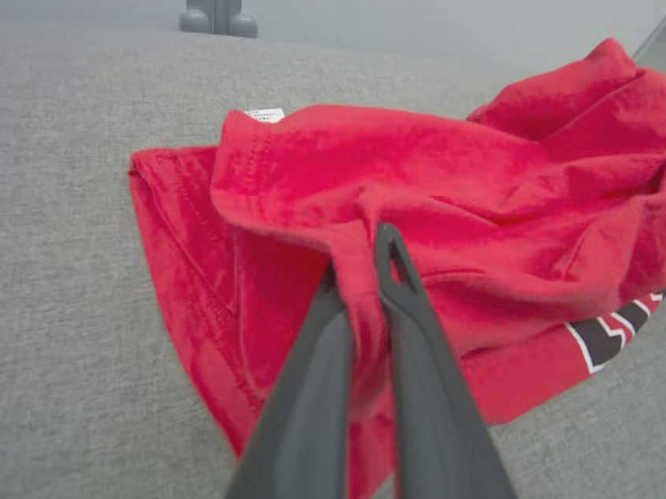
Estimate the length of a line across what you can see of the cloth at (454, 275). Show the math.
Actual span ~ 14.6 cm
Edge pixels: (365, 108), (526, 410)
Span in the image = sqrt((526 - 365)**2 + (410 - 108)**2) = 342 px
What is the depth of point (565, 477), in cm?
13.8
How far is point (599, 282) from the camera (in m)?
0.146
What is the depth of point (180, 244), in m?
0.143
